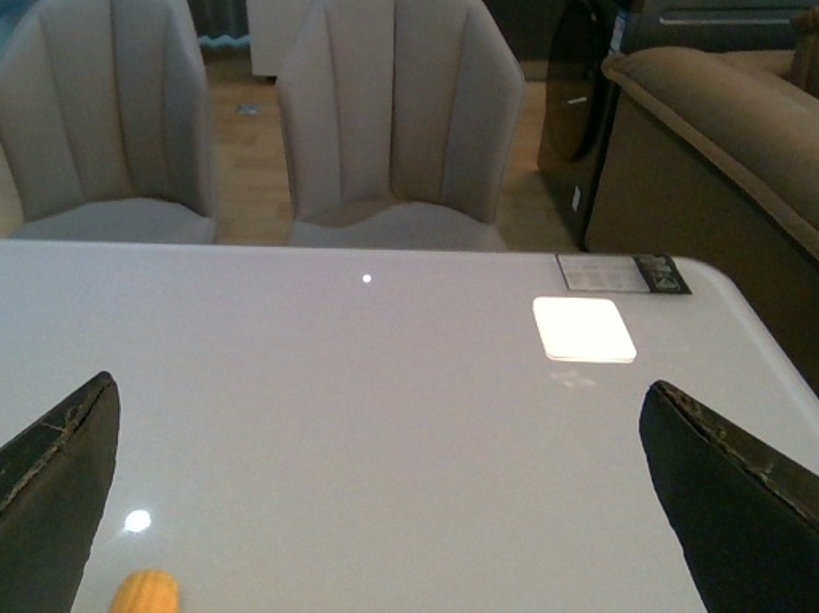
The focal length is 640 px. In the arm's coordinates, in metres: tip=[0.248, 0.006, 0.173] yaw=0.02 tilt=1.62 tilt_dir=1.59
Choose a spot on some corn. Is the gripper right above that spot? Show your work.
Corn: at (144, 607)
Where the gripper would land: below the picture
Error right in the picture ≈ -0.126 m
Error up in the picture ≈ 0.158 m
Picture right, in the arm's axes = (cos(yaw), sin(yaw)) = (cos(0.02), sin(0.02)) = (1.000, 0.020)
Picture up, in the arm's axes = (-sin(yaw), cos(yaw)) = (-0.020, 1.000)
Move = error right × picture right + error up × picture up = -0.126 × (1.000, 0.020) + 0.158 × (-0.020, 1.000) = (-0.129, 0.155) m
Target = tip + move = (0.248, 0.006) + (-0.129, 0.155) = (0.119, 0.161) m
Distance to move = √((-0.129)² + 0.155²) = 0.202 m
Lined up (within 0.02 m)? 0.202 ≥ 0.02, so no
